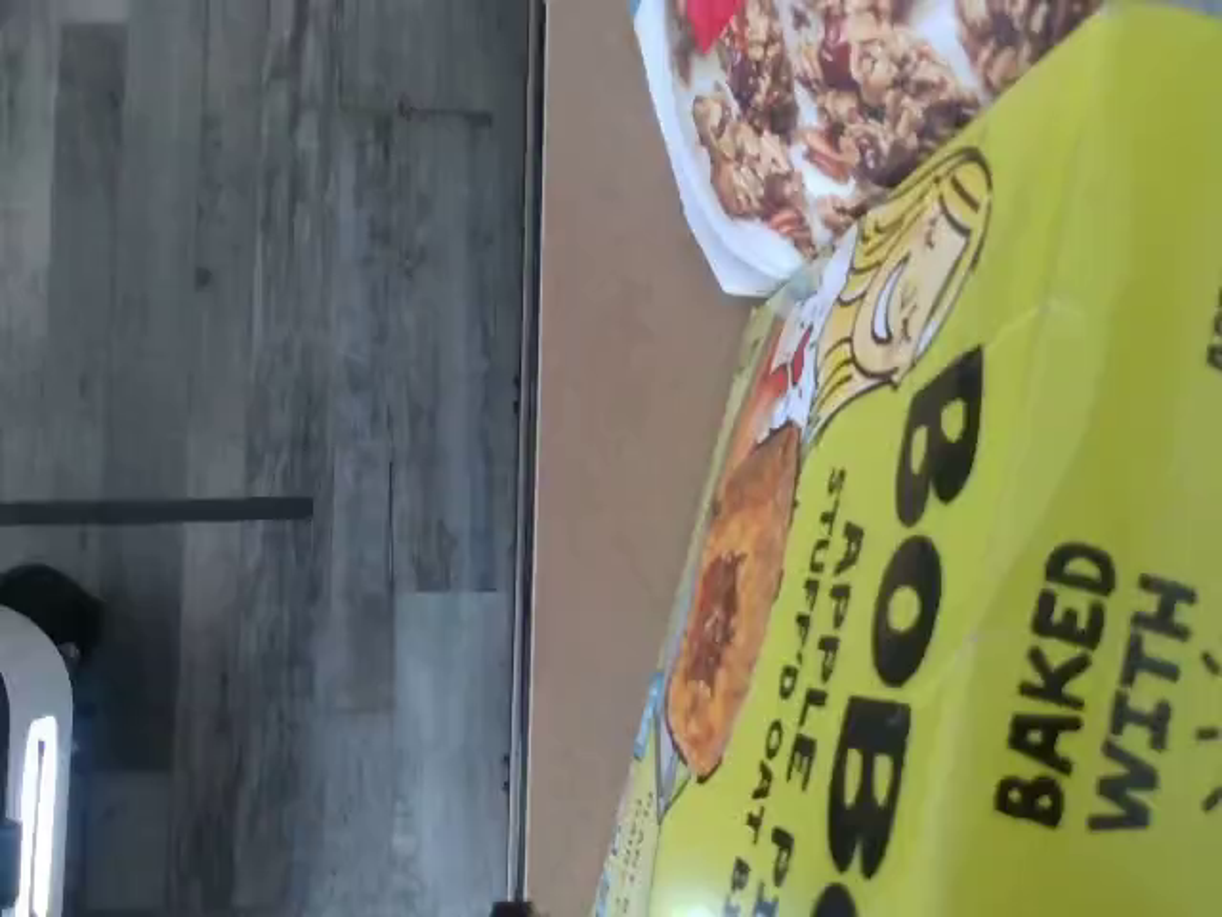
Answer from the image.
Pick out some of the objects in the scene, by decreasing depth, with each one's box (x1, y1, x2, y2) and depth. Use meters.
1. granola bag: [634, 0, 1100, 294]; 0.227 m
2. granola bag: [594, 6, 1222, 917]; 0.130 m

